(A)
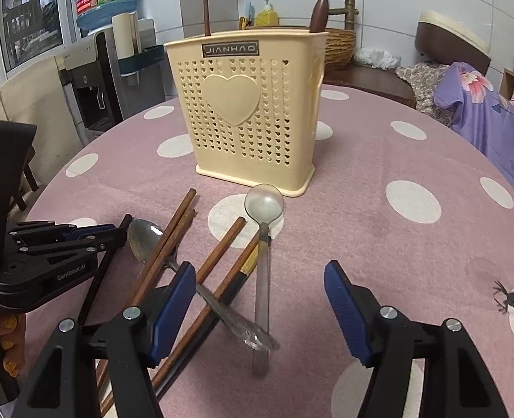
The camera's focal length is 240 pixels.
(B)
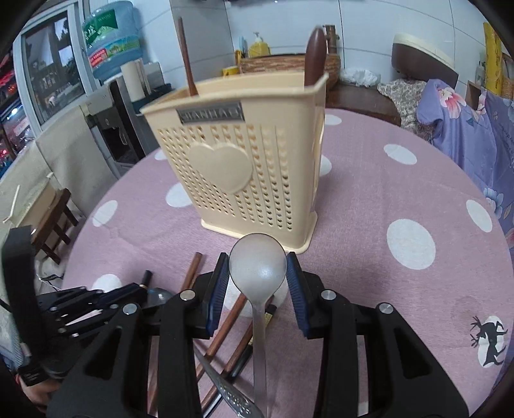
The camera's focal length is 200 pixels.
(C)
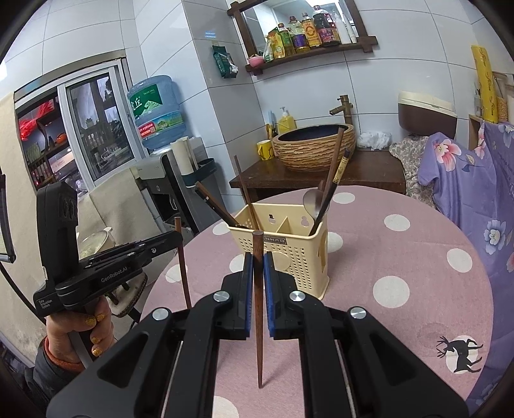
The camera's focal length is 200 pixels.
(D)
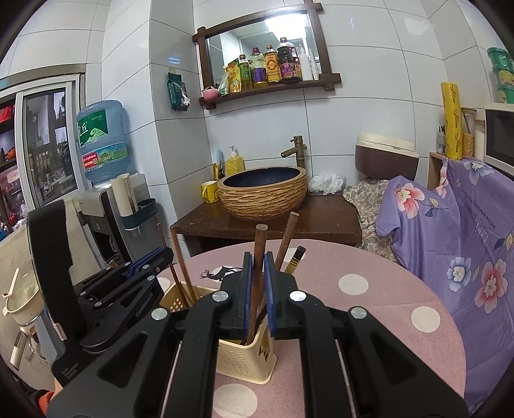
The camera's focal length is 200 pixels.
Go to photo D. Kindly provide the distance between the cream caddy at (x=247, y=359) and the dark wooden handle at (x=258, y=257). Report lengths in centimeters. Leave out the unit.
14.4
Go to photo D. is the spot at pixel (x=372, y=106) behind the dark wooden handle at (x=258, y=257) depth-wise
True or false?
True.
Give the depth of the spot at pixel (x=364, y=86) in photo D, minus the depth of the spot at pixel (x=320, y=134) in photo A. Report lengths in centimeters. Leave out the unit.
39.7
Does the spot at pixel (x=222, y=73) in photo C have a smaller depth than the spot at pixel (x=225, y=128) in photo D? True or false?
True.
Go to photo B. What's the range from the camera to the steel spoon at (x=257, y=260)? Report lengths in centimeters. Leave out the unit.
12.1
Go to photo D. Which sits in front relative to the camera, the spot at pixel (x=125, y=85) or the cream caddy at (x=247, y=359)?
cream caddy at (x=247, y=359)
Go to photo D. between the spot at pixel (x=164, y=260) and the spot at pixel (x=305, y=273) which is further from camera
spot at pixel (x=305, y=273)
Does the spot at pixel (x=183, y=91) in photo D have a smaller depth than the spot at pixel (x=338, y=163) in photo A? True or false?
False.
